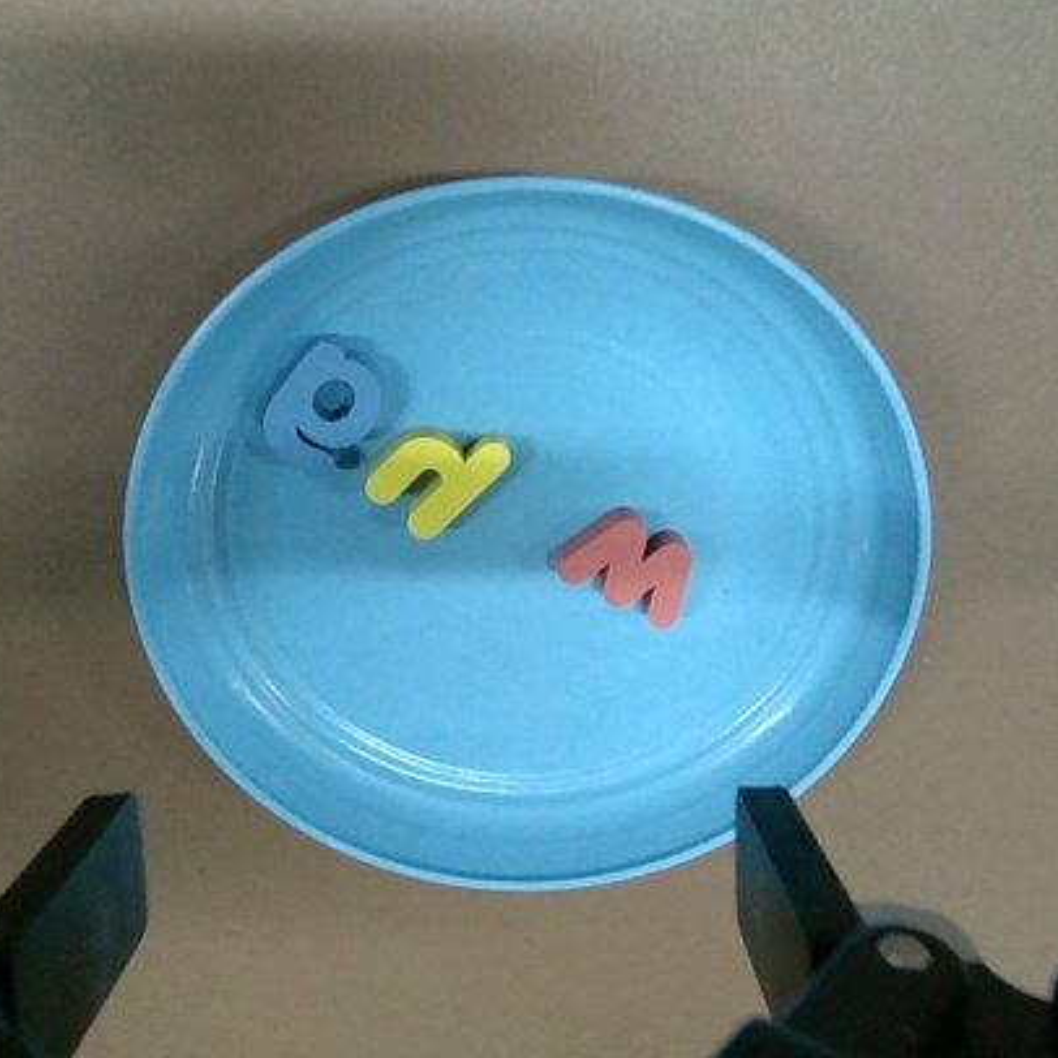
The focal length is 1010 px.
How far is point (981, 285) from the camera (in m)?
0.25
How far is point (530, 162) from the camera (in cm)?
23.6
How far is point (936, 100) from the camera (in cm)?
23.1
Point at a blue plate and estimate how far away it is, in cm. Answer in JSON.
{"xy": [441, 707], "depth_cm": 28.3}
